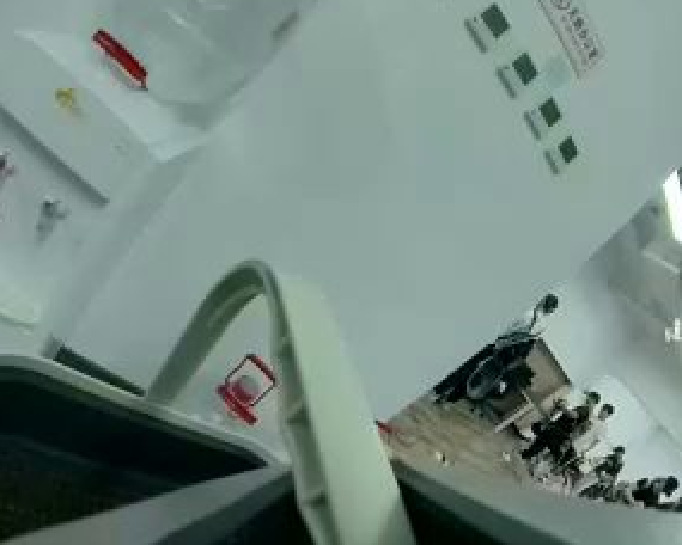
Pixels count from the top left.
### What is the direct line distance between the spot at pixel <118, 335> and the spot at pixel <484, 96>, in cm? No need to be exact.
109

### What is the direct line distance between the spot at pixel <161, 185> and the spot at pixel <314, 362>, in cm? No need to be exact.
59

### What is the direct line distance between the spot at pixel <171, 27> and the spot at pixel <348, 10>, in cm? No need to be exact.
36

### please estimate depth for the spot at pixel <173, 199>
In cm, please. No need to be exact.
74

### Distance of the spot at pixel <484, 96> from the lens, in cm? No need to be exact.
73

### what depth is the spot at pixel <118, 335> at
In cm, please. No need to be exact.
88

